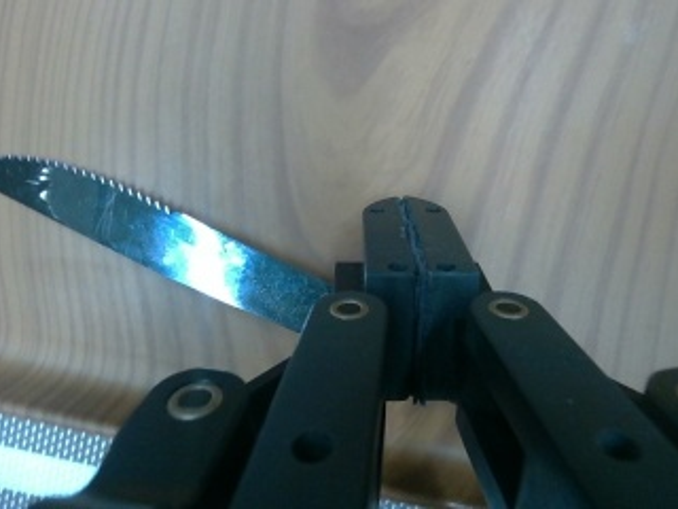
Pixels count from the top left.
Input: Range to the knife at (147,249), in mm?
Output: 112 mm.
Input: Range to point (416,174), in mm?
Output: 106 mm.
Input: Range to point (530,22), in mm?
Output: 101 mm.
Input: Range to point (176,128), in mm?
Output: 111 mm.
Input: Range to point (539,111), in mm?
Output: 102 mm.
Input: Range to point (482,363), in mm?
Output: 68 mm.
